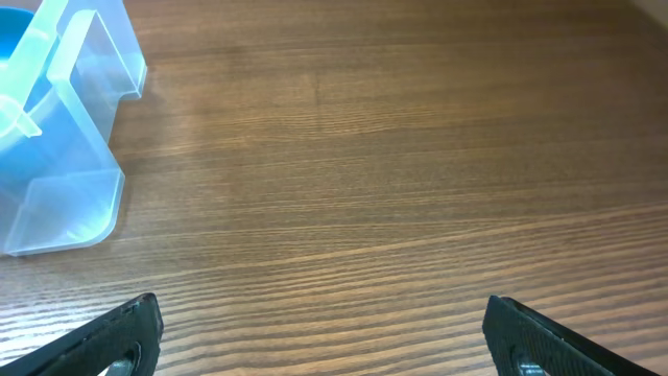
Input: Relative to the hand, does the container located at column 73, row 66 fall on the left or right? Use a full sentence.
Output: The side of the gripper that the container located at column 73, row 66 is on is the left.
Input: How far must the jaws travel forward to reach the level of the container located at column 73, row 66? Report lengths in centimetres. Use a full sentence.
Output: The approach-axis offset between the TCP and the container located at column 73, row 66 is 17.6 centimetres.
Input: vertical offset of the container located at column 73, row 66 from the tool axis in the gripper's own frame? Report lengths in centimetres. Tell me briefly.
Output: Move the gripper 5.1 centimetres up.
